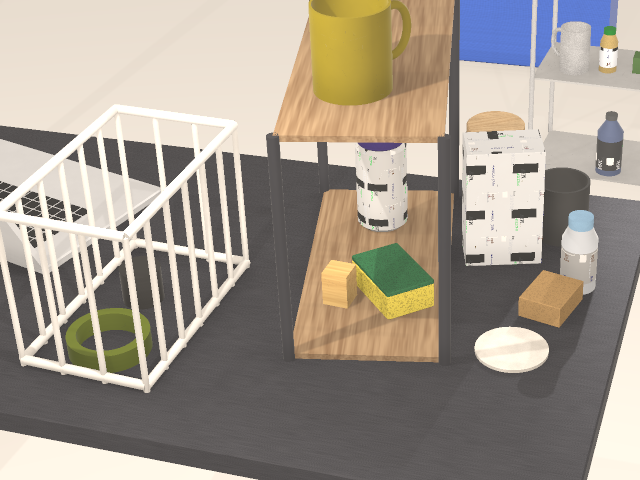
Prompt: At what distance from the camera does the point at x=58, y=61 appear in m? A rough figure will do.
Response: Roughly 4.3 metres.

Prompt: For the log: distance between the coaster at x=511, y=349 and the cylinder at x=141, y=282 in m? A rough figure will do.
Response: Somewhere around 0.5 metres.

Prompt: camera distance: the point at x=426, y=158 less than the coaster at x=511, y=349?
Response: no

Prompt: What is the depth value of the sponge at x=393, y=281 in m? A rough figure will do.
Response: I'd say 1.6 metres.

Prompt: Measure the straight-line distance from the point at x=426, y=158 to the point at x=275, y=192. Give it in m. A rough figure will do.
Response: My estimate is 2.2 metres.

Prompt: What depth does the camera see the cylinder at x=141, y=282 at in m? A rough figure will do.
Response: Estimated at 1.7 metres.

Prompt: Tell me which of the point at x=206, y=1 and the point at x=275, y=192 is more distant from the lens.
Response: It's the point at x=206, y=1.

